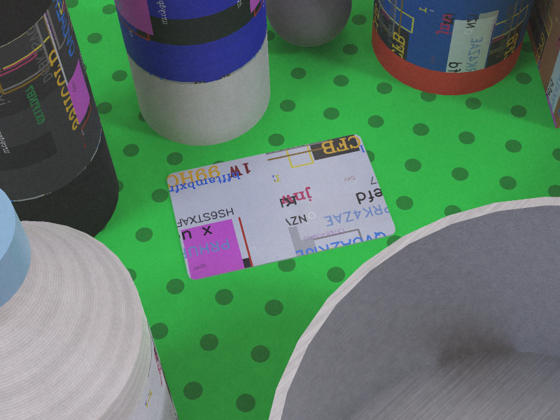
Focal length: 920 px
please estimate depth for the point at (236, 418)
Answer in meters.

0.333 metres

how much further is the point at (555, 53) than the point at (66, 365) from the cam
Answer in meters.

0.183 metres

How far does the card near (277, 206) lie from the point of view of this shot, in meters?

0.384 metres

Straight-line distance, the point at (66, 365) to the card near (277, 206), in meters?

0.181 metres

Which is nearest the camera out of the point at (510, 326) and the point at (121, 243)?

the point at (510, 326)

How far does the point at (494, 342) lie from the point of view of this shot, in meters?

0.335 metres

